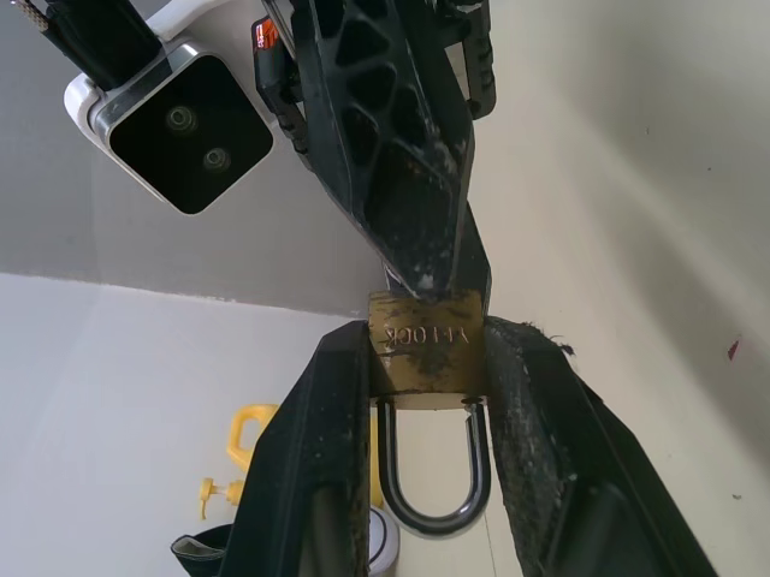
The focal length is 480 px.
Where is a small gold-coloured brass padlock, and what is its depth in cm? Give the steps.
Location: (428, 366)
Opposite edges: (374, 350), (484, 349)
Span in pixels = √((484 - 374)² + (350 - 349)²) = 110 px
Physical span ≈ 2.1 cm
Depth = focal length · physical span / span in pixels = 480 · 2.1 / 110 = 9.2 cm
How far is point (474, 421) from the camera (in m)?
0.093
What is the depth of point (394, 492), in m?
0.092
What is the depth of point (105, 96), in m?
0.131
